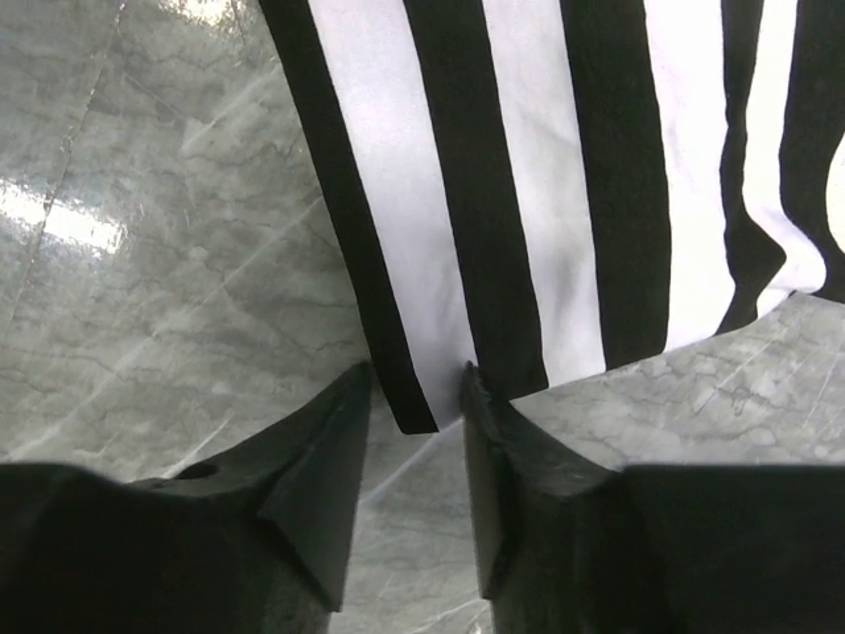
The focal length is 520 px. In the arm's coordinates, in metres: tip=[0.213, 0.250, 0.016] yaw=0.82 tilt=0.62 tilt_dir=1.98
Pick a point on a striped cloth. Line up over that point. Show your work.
Striped cloth: pixel (576, 188)
Spot straight below the gripper: (414, 378)
Gap right in the image ≈ 0.042 m
Gap up in the image ≈ 0.053 m
Image right, in the arm's axes = (cos(yaw), sin(yaw)) = (cos(0.82), sin(0.82)) = (0.682, 0.731)
Image up, in the arm's axes = (-sin(yaw), cos(yaw)) = (-0.731, 0.682)
Move = gap right × image right + gap up × image up = 0.042 × (0.682, 0.731) + 0.053 × (-0.731, 0.682) = (-0.010, 0.067) m
New position = tip + move = (0.213, 0.250) + (-0.010, 0.067) = (0.203, 0.317) m
Distance to move = √((-0.010)² + 0.067²) = 0.068 m
Lined up before the move (within 0.02 m)? 0.068 ≥ 0.02, so no
